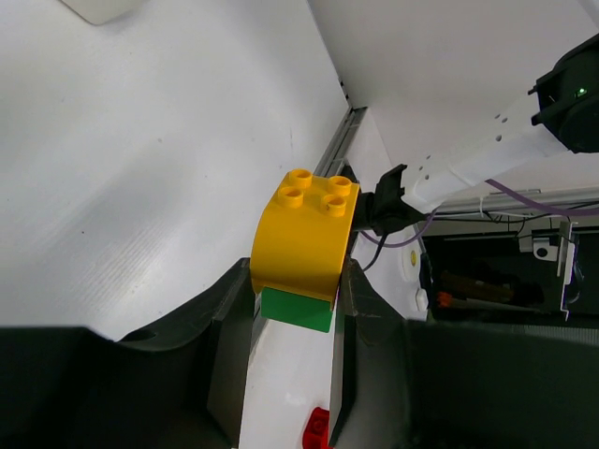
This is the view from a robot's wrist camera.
How wide do my fingers need to spread to hold the yellow lego, in centimetres?

3.1 centimetres

